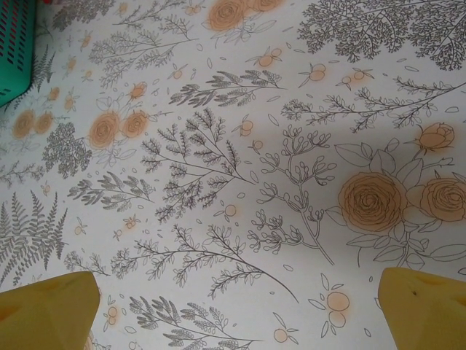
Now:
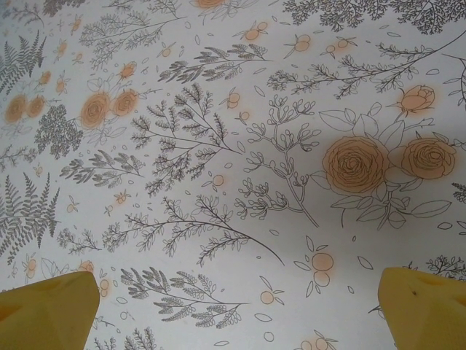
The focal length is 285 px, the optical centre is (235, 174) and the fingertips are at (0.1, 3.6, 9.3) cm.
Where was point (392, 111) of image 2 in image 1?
[410, 148]
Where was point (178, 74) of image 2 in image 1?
[189, 97]
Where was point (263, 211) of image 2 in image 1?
[277, 245]
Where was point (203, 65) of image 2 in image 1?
[215, 89]
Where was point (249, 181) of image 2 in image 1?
[262, 213]
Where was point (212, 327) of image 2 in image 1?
out of view
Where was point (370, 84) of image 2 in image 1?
[388, 118]
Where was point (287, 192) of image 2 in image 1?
[301, 226]
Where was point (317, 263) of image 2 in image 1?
[332, 303]
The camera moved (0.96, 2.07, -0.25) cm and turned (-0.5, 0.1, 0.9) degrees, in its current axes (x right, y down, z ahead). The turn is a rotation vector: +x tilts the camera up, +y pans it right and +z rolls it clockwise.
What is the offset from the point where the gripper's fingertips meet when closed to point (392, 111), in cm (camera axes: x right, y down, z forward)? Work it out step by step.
Same point in image 1: (410, 148)
Lens distortion: small
With the camera's turn undone = (410, 148) rotated by (0.5, -0.1, -0.9) degrees = (409, 143)
Shift in y = 143 - 111 = 32 px
Pixels from centre = 143 - 174 = -31 px
Depth = (focal length · move down - pixels from centre · move ahead) / shift = (285 · 2.07 - (-31) · (-0.25)) / 32 = (589.95 - 7.75) / 32 = 582.2 / 32 = 18.2 cm
Right of the camera ≈ 10.2 cm
Down from the camera ≈ -4.1 cm
Offset = (right, down, depth) - fingertips = (10.2, -4.1, 18.2) - (0.1, 3.6, 9.3) = (10.1, -7.7, 8.9) cm
Between the fingers? no
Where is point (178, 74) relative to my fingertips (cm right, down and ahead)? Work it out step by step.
Same point in image 1: (189, 97)
Lens distortion: small
With the camera's turn undone = (189, 97) rotated by (0.5, -0.1, -0.9) degrees = (187, 95)
Shift in y = 95 - 74 = 21 px
Pixels from centre = 95 - 174 = -79 px
Depth = (focal length · move down - pixels from centre · move ahead) / shift = (285 · 2.07 - (-79) · (-0.25)) / 21 = (589.95 - 19.75) / 21 = 570.2 / 21 = 27.2 cm
Right of the camera = (x - centre x) · depth / focal length = (178 - 235) · 27.2 / 285 = -5.4 cm
Down from the camera = (y - centre y) · depth / focal length = (74 - 174) · 27.2 / 285 = -9.5 cm
Offset = (right, down, depth) - fingertips = (-5.4, -9.5, 27.2) - (0.1, 3.6, 9.3) = (-5.5, -13.1, 17.9) cm
Between the fingers? no
